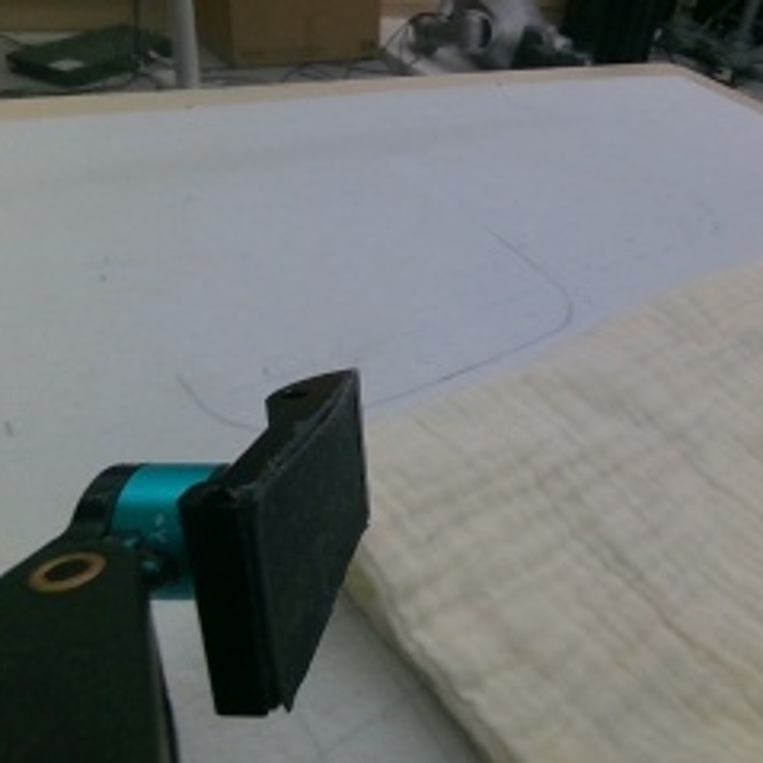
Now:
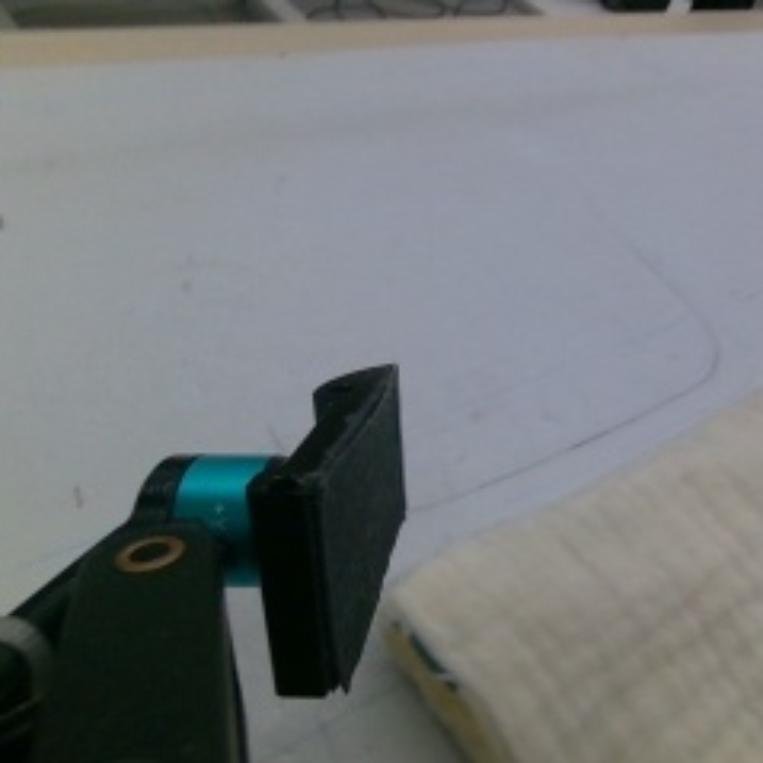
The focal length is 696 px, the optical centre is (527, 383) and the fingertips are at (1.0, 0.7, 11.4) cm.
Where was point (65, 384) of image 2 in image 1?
out of view
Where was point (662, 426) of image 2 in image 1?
[519, 362]
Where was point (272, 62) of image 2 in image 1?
[180, 113]
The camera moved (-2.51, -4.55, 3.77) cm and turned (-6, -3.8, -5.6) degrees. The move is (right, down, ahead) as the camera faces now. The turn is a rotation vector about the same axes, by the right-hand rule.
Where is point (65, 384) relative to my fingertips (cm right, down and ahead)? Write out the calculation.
In image 1: out of view, so can't triangulate
Depth ~ 16.9 cm
Right of the camera = (x - centre x) * depth / focal length = (65 - 527) * 16.9 / 696 = -11.2 cm
Down from the camera = (y - centre y) * depth / focal length = (384 - 383) * 16.9 / 696 = 0.0 cm
From the fingertips = (right, down, depth) - fingertips = (-11.2, 0.0, 16.9) - (1.0, 0.7, 11.4) = (-12.2, -0.7, 5.5) cm
If I closed now, would that point be between the fingertips? no
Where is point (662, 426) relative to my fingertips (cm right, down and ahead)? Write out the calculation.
In image 1: (519, 362)
Lens distortion: small
With the camera's turn undone = (519, 362) rotated by (6, 3.8, 5.6) degrees = (571, 290)
Parallax in y = 290 - 426 = -136 px
Pixels from centre = 290 - 383 = -93 px
Depth = (focal length * move down - pixels from centre * move ahead) / parallax = (696 * (-4.55) - (-93) * 3.77) / (-136) = (-3166.8 - (-350.61)) / (-136) = -2816.19 / (-136) = 20.7 cm
Right of the camera = (x - centre x) * depth / focal length = (662 - 527) * 20.7 / 696 = 4.0 cm
Down from the camera = (y - centre y) * depth / focal length = (426 - 383) * 20.7 / 696 = 1.3 cm
From the fingertips = (right, down, depth) - fingertips = (4.0, 1.3, 20.7) - (1.0, 0.7, 11.4) = (3.0, 0.6, 9.3) cm
If I closed now, would that point be between the fingertips? no
